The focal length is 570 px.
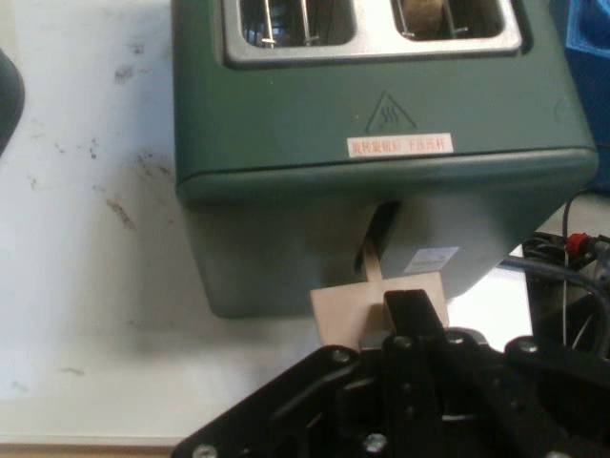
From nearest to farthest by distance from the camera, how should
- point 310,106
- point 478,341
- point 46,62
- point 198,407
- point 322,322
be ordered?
point 478,341, point 310,106, point 322,322, point 198,407, point 46,62

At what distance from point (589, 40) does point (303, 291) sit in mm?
628

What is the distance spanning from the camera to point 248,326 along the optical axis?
0.303 metres

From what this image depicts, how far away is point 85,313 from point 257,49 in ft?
0.619

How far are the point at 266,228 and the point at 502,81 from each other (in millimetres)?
84

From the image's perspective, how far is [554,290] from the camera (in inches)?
25.40

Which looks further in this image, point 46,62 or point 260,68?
point 46,62

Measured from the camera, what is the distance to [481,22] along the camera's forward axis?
195 millimetres

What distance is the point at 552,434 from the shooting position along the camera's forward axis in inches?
3.85

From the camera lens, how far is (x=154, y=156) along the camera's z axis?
33.8cm

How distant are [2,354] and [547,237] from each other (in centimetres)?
66.0

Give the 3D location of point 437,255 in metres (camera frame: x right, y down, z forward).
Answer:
(0.052, 0.011, 0.227)

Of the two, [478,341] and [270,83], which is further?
[270,83]

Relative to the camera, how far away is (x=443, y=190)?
0.170m

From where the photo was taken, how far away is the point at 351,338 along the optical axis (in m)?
0.200

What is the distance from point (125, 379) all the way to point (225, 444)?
7.96 inches

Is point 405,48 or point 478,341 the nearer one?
point 478,341

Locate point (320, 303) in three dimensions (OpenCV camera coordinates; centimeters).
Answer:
(0.5, 2.7, 20.6)

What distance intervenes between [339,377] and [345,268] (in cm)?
10.4

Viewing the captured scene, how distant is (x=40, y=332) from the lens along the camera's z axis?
0.968 ft

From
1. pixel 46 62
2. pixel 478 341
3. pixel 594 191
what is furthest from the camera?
pixel 594 191

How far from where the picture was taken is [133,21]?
1.225ft

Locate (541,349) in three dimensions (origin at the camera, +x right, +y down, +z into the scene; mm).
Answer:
(56, 29, 137)
